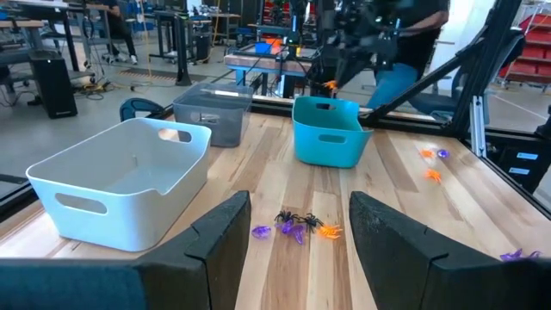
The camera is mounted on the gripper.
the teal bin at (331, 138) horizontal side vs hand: right
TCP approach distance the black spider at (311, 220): 22.7 centimetres
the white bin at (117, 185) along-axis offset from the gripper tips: 27.0 centimetres
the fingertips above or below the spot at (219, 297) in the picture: above
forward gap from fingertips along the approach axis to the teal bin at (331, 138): 37.3 centimetres
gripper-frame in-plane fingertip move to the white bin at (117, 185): left by 24.6 centimetres / down by 12.2 centimetres
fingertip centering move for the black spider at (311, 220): right by 3.4 centimetres / down by 15.1 centimetres
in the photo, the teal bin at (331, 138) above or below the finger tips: above
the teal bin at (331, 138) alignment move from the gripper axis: right by 8.3 centimetres / down by 7.9 centimetres
